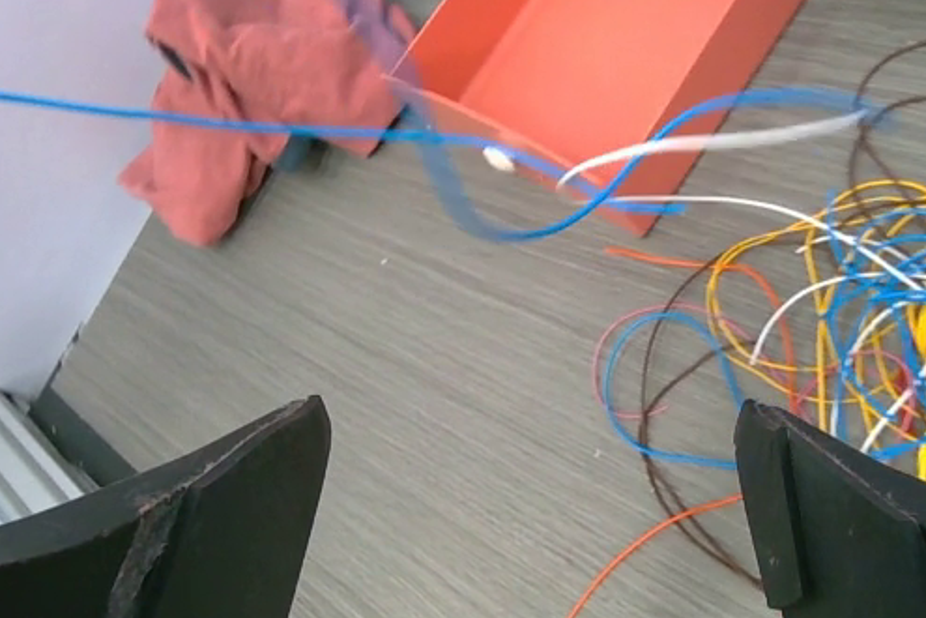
The orange tray at column 614, row 6 is the target. Which way does the red cloth at column 277, row 45 have to move in the image to reach it, right or left?
=> Right.
Would the fingertips go beyond being level with the orange tray at column 614, row 6 if the gripper moved 20 cm the way it points?
=> Nope.
Assess: does a 20 cm forward motion of the gripper take the fingertips past the red cloth at column 277, row 45?
=> Nope.
